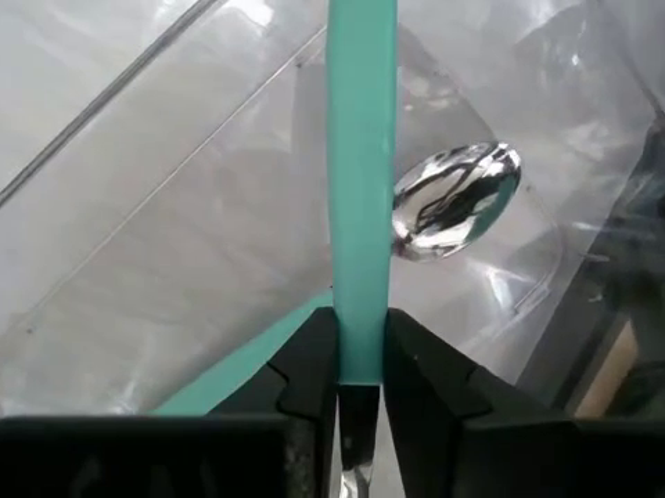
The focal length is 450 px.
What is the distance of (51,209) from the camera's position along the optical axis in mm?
164

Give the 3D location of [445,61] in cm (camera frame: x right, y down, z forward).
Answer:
(4.6, -7.6, 18.4)

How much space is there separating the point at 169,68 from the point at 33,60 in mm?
47

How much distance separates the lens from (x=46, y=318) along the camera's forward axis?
6.68 inches

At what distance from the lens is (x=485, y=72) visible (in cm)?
18.8

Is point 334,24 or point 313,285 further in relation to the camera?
point 313,285

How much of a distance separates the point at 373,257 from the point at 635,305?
147 millimetres

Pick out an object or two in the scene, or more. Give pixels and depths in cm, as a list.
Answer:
- teal spoon [362,166]: 8.8 cm

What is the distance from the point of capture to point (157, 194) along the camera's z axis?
0.17 meters

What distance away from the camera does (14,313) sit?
6.59 inches

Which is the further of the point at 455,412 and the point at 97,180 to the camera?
the point at 97,180

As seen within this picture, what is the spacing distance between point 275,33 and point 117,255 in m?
0.10

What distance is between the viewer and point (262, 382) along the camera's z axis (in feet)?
0.22

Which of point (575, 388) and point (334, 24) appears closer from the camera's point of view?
point (334, 24)

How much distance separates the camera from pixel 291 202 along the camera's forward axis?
18.1cm

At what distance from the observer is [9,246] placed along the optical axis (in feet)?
0.54

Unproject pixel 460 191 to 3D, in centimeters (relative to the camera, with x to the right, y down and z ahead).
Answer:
(4.8, -2.1, 17.0)

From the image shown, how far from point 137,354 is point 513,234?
0.17m
